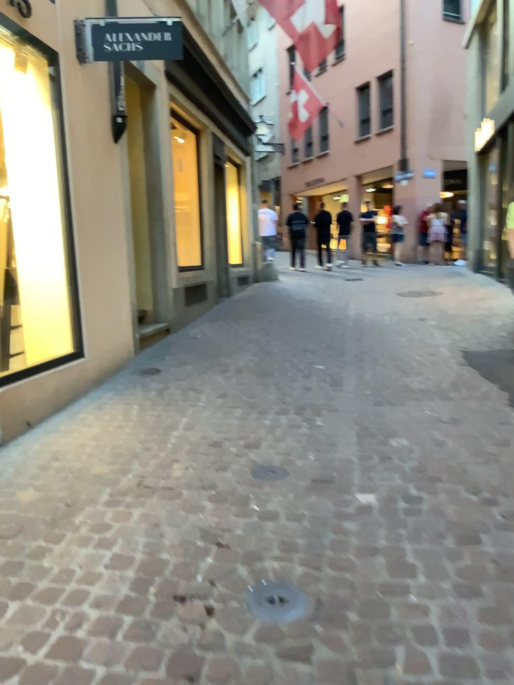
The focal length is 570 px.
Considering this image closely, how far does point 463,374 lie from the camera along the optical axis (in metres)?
4.47

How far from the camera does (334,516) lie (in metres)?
2.42

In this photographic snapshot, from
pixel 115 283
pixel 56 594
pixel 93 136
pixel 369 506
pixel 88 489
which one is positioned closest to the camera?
pixel 56 594

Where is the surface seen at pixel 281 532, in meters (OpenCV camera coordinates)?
(0.10, 0.80, 2.30)

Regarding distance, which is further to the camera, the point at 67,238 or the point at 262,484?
the point at 67,238

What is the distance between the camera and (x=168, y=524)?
7.77 feet

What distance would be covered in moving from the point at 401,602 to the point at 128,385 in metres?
3.11

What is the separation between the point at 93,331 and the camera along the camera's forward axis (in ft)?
14.8

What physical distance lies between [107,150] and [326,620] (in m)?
4.09

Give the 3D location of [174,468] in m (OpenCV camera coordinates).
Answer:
(-0.42, 0.69, 2.93)

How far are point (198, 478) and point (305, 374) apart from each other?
2046 millimetres

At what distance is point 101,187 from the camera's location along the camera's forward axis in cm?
464

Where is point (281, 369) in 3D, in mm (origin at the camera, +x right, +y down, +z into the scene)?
(216, 294, 4883)

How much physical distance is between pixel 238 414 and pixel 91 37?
305cm

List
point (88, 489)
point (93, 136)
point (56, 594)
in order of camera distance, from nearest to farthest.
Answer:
1. point (56, 594)
2. point (88, 489)
3. point (93, 136)

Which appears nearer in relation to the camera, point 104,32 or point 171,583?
point 171,583

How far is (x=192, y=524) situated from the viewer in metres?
2.37

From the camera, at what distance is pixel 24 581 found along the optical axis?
6.56 feet

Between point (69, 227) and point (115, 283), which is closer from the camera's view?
point (69, 227)

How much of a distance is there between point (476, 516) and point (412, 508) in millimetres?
258

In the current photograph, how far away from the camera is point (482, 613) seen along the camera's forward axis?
5.79 feet

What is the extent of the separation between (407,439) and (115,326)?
2.68 meters

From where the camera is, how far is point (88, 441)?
132 inches
